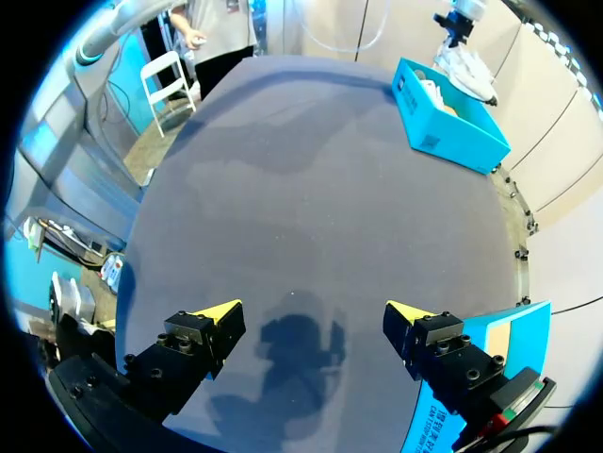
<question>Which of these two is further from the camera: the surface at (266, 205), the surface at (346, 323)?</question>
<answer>the surface at (266, 205)</answer>
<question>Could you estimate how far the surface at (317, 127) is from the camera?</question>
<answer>432 millimeters</answer>
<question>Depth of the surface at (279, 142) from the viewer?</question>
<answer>409 millimeters</answer>
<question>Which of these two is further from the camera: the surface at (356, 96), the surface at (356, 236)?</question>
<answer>the surface at (356, 96)</answer>
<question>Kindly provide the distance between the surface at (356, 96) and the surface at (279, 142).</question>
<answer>317 millimeters</answer>
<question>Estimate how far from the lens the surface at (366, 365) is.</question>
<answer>260 millimeters</answer>
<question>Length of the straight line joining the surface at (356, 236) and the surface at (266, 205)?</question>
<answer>170 millimeters</answer>
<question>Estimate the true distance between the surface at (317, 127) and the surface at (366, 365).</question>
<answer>502 millimeters</answer>
